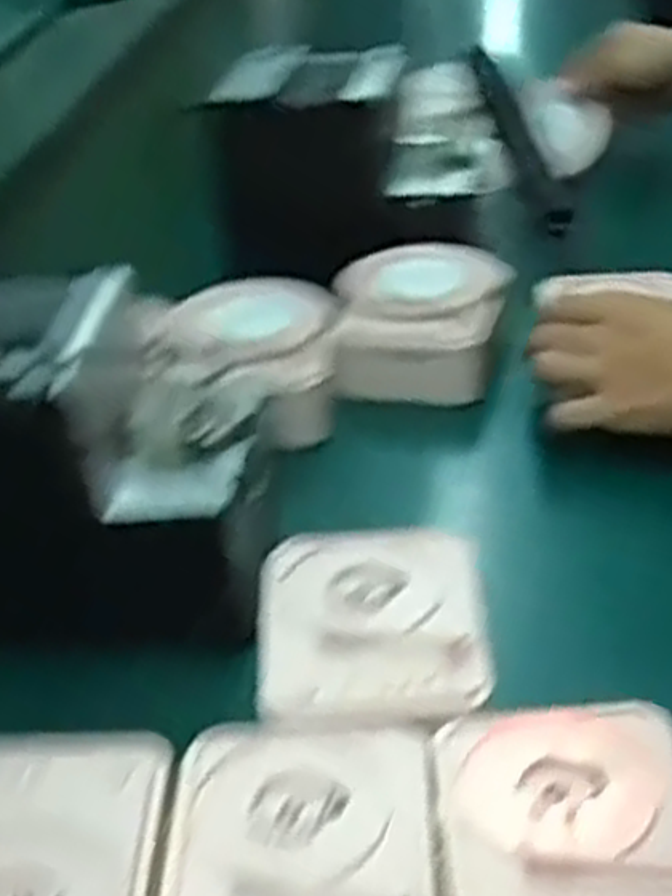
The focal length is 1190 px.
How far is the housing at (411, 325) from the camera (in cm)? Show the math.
Endpoints: (333, 284), (511, 284)
Actual size ~ 11.9 cm
Apparent size = 511 - 333 = 178 px
Depth = focal length * actual size / apparent size = 1190 * 11.9 / 178 = 79.6 cm
